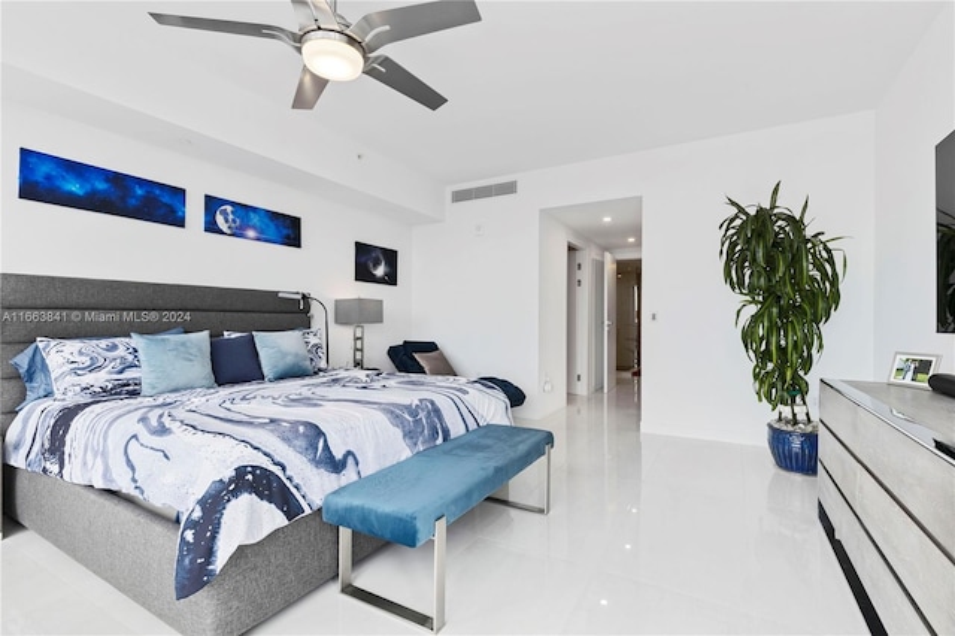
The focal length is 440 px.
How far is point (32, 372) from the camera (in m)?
2.555
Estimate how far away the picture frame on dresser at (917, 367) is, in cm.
236.9
